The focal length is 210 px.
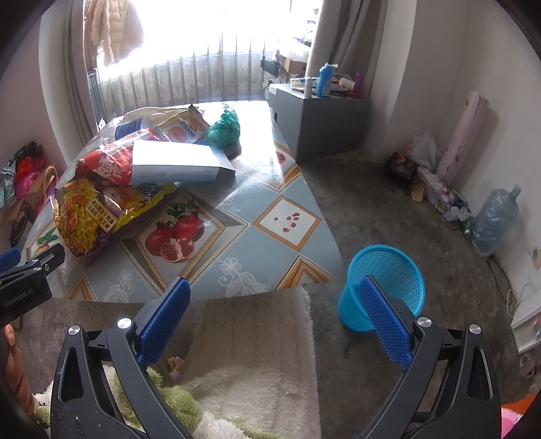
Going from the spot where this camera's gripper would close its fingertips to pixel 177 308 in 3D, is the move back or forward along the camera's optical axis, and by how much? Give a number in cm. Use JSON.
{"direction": "back", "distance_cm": 4.0}

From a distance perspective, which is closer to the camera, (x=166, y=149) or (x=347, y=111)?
(x=166, y=149)

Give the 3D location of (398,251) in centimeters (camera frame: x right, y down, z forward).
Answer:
(37.0, 8.9, 55.4)

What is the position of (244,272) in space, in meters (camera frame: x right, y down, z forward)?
(-0.034, 0.053, 0.215)

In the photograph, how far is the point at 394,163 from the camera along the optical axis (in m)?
1.107

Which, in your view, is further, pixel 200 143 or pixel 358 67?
pixel 358 67

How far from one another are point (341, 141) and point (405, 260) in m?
0.919

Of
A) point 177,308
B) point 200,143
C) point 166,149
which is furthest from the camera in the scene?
point 200,143

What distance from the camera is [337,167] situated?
1.184 meters

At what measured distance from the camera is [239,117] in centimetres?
48.5

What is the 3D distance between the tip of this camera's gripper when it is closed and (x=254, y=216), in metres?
0.150

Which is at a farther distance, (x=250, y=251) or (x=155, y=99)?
(x=155, y=99)

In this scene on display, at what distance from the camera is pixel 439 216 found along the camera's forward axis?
0.978 m

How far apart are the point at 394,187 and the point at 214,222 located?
1182 millimetres

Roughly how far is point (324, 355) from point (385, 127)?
1.298 meters

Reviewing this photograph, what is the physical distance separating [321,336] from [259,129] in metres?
0.624

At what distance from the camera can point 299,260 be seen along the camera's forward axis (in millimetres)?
231

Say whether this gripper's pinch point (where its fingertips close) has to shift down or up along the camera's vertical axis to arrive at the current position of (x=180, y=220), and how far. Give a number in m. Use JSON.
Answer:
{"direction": "up", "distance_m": 0.039}

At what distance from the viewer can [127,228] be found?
0.240 metres

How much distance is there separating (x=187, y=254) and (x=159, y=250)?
38 mm

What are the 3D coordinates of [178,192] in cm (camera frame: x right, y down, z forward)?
(-15.0, -4.5, 29.0)

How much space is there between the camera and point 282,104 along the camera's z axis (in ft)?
3.392

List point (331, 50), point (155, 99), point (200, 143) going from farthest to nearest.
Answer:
point (155, 99), point (331, 50), point (200, 143)

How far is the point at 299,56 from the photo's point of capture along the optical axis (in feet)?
3.819

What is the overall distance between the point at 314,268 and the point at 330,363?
0.506m

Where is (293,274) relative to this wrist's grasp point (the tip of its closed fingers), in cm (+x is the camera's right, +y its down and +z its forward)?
(1.7, 1.9, 9.0)

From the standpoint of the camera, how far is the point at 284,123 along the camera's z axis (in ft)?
3.608
